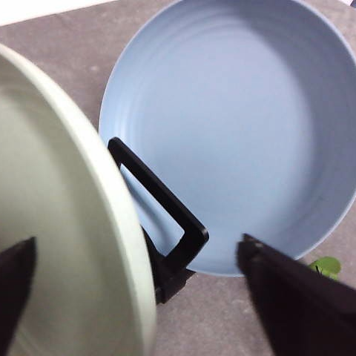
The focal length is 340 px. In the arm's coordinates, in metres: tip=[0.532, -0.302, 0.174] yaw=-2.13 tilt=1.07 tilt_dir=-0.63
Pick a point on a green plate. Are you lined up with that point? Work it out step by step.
Green plate: pixel (29, 216)
Going straight down, the gripper lands at: (138, 246)
Error right in the image: about -0.051 m
Error up in the image: about 0.028 m
Image right, in the arm's axes = (cos(yaw), sin(yaw)) = (cos(-2.13), sin(-2.13)) = (-0.531, -0.848)
Image up, in the arm's axes = (-sin(yaw), cos(yaw)) = (0.848, -0.531)
Move = error right * image right + error up * image up = -0.051 * (-0.531, -0.848) + 0.028 * (0.848, -0.531) = (0.051, 0.028) m
New position = tip + move = (0.532, -0.302) + (0.051, 0.028) = (0.583, -0.274) m
Length of the move = sqrt(0.051^2 + 0.028^2) = 0.058 m
Lined up (within 0.02 m)? 0.058 >= 0.02, so no
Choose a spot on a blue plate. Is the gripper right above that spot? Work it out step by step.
Blue plate: pixel (244, 125)
Going straight down, the gripper lands at: (138, 246)
Error right in the image: about 0.086 m
Error up in the image: about 0.130 m
Image right, in the arm's axes = (cos(yaw), sin(yaw)) = (cos(-2.13), sin(-2.13)) = (-0.531, -0.848)
Image up, in the arm's axes = (-sin(yaw), cos(yaw)) = (0.848, -0.531)
Move = error right * image right + error up * image up = 0.086 * (-0.531, -0.848) + 0.130 * (0.848, -0.531) = (0.065, -0.142) m
New position = tip + move = (0.532, -0.302) + (0.065, -0.142) = (0.597, -0.444) m
Length of the move = sqrt(0.065^2 + (-0.142)^2) = 0.156 m
Lined up (within 0.02 m)? 0.156 >= 0.02, so no
